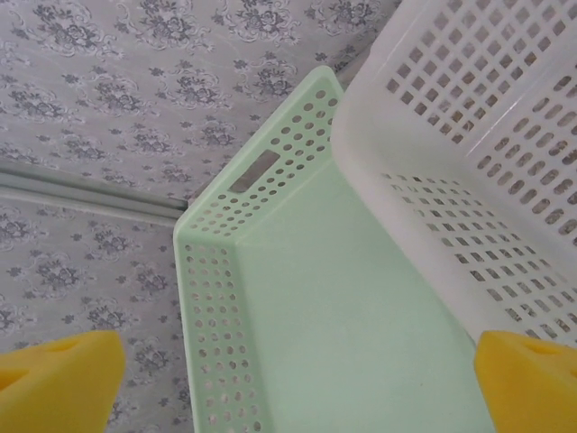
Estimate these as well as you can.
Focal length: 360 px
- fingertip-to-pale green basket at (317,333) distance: 24.6 cm
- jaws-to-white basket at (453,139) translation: 11.0 cm to the right / 1.4 cm up / 17.9 cm forward
